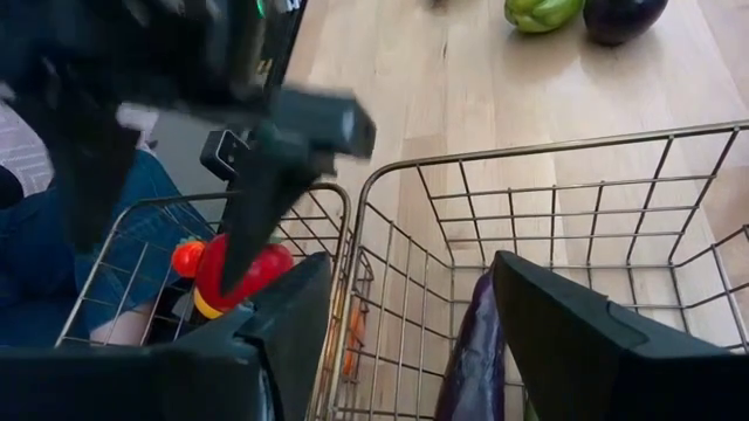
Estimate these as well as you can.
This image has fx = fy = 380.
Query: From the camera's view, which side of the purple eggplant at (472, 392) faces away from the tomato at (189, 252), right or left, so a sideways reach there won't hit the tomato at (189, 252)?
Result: Right.
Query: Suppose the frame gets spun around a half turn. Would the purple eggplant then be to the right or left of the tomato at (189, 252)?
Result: Left.
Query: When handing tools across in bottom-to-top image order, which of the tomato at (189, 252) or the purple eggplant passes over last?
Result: The tomato.
